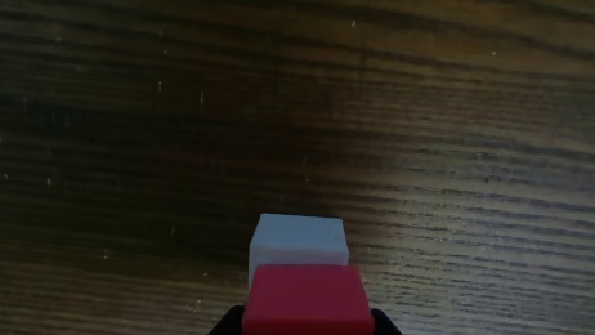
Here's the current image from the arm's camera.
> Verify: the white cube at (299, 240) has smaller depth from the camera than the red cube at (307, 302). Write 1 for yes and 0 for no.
0
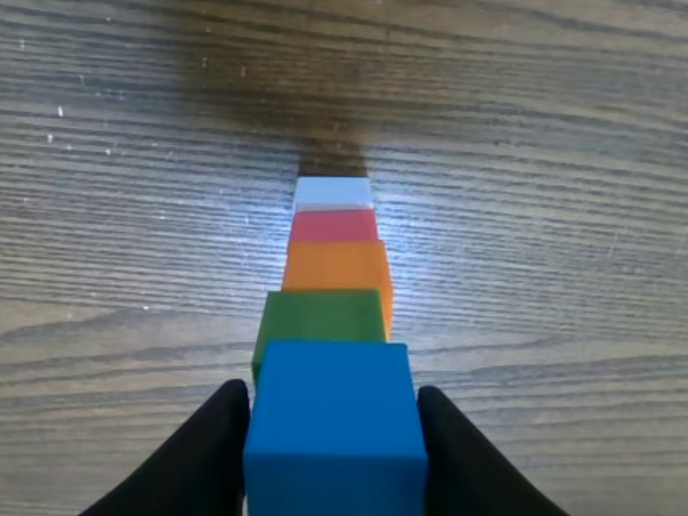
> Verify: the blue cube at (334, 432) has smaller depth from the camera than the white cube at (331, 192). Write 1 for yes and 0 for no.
1
